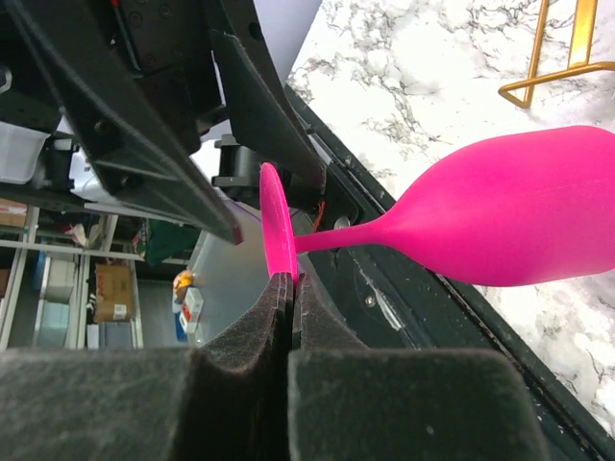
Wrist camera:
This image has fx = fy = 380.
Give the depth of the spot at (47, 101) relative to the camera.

Around 251 mm

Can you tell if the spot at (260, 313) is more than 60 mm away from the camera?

Yes

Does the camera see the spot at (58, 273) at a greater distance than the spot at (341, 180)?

Yes

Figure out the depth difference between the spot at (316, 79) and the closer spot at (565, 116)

Around 302 mm

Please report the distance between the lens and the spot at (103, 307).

Around 2175 mm

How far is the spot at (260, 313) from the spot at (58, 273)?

Around 2691 mm

